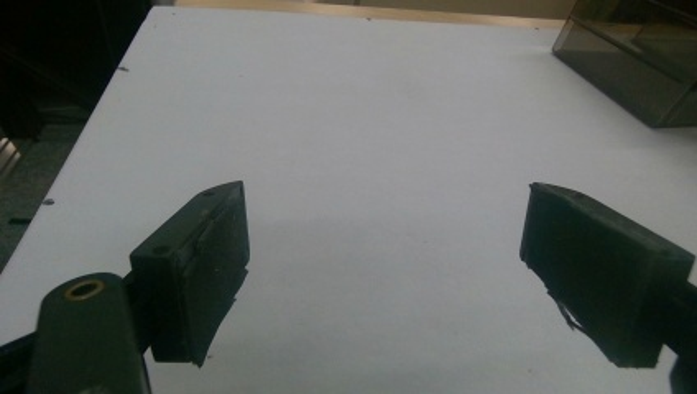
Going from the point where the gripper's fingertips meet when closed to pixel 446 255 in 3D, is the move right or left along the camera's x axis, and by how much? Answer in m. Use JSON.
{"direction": "right", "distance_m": 0.035}

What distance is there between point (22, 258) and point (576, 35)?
1.387ft

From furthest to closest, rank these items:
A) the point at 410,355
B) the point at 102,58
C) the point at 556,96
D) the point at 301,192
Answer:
the point at 102,58 → the point at 556,96 → the point at 301,192 → the point at 410,355

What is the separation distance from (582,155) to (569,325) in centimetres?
14.0

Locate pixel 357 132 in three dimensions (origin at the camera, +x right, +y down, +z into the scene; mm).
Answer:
(6, -41, 226)

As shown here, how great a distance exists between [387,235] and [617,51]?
0.273 meters

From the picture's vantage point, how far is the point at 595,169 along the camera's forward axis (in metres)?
0.227

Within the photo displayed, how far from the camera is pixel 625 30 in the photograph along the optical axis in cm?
28.3

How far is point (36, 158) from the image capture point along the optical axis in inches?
46.16

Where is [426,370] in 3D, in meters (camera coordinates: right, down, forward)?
(0.028, 0.062, 0.127)

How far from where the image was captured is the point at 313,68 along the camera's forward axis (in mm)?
281

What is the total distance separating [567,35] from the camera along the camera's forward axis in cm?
33.4

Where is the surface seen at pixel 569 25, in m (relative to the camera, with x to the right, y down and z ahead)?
(0.207, -0.161, 0.331)

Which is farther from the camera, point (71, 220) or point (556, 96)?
point (556, 96)

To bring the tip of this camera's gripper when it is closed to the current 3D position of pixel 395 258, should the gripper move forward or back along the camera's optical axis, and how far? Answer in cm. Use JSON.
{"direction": "forward", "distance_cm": 4.8}

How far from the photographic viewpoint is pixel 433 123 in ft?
0.796

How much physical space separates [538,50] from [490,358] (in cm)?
34.7

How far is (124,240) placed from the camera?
15.0cm

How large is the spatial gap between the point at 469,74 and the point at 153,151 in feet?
0.823

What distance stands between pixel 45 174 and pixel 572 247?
4.774 feet

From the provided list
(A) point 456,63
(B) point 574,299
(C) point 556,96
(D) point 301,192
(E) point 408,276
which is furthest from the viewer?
(A) point 456,63

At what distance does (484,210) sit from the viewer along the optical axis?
0.617 feet

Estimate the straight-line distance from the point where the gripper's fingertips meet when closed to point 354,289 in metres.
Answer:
0.050

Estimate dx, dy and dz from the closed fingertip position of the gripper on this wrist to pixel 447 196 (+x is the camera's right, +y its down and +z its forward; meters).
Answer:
(0.044, -0.003, 0.081)

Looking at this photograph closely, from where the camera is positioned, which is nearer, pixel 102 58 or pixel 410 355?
pixel 410 355

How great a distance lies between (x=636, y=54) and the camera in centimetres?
27.5

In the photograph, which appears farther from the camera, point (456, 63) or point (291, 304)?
point (456, 63)
